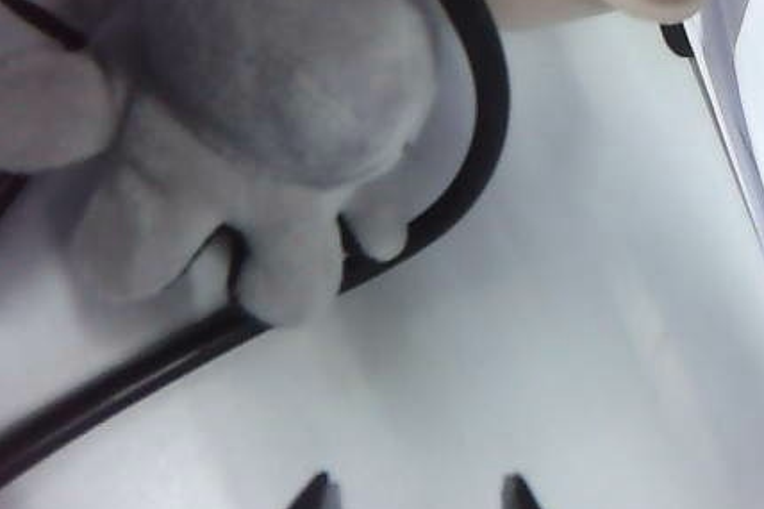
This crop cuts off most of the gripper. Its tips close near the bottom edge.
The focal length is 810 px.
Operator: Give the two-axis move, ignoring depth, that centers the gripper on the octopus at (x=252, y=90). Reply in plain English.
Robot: To point right at the octopus at (x=252, y=90), I need to shift 3.0 cm left and 2.7 cm up.
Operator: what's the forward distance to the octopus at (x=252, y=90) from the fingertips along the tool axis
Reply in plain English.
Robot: The axial distance from the jaws to the octopus at (x=252, y=90) is 5.3 cm.
